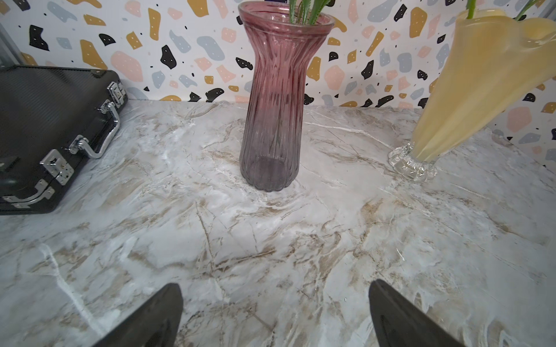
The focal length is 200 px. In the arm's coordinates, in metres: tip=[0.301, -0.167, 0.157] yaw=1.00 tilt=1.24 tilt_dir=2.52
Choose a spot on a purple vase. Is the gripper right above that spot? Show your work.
Purple vase: pixel (284, 44)
Spot straight below the gripper: (256, 337)
Gap right in the image ≈ 0.004 m
Gap up in the image ≈ 0.189 m
Image right, in the arm's axes = (cos(yaw), sin(yaw)) = (cos(1.00), sin(1.00)) = (0.540, 0.841)
Image up, in the arm's axes = (-sin(yaw), cos(yaw)) = (-0.841, 0.540)
Move = gap right × image right + gap up × image up = 0.004 × (0.540, 0.841) + 0.189 × (-0.841, 0.540) = (-0.157, 0.105) m
Goal = tip + move = (0.301, -0.167) + (-0.157, 0.105) = (0.144, -0.062) m
Length of the move = √((-0.157)² + 0.105²) = 0.189 m
Lined up (within 0.02 m)? 0.189 ≥ 0.02, so no
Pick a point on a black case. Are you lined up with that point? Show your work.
Black case: pixel (60, 105)
Spot straight below the gripper: (256, 337)
Gap right in the image ≈ -0.332 m
Gap up in the image ≈ 0.271 m
Image right, in the arm's axes = (cos(yaw), sin(yaw)) = (cos(1.00), sin(1.00)) = (0.540, 0.841)
Image up, in the arm's axes = (-sin(yaw), cos(yaw)) = (-0.841, 0.540)
Move = gap right × image right + gap up × image up = -0.332 × (0.540, 0.841) + 0.271 × (-0.841, 0.540) = (-0.407, -0.133) m
Goal = tip + move = (0.301, -0.167) + (-0.407, -0.133) = (-0.106, -0.300) m
Length of the move = √((-0.407)² + (-0.133)²) = 0.428 m
Lined up (within 0.02 m)? 0.428 ≥ 0.02, so no
